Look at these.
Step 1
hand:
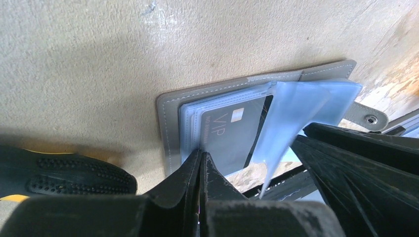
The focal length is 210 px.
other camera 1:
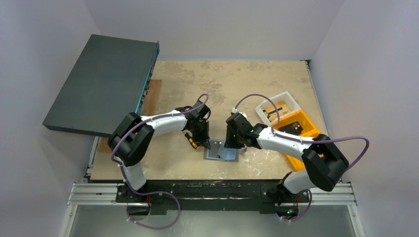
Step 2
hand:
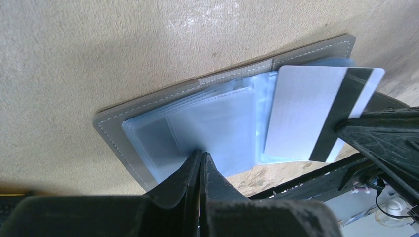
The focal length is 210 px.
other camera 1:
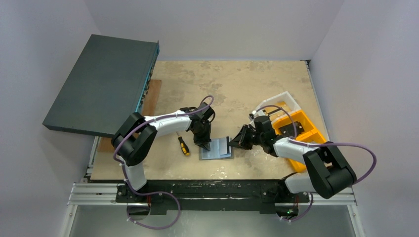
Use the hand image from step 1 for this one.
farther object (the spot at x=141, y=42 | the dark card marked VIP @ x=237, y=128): dark card marked VIP @ x=237, y=128
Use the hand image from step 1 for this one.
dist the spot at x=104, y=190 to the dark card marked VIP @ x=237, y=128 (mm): 90
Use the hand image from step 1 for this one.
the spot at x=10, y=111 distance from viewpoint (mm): 88
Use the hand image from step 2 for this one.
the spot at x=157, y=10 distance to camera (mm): 85
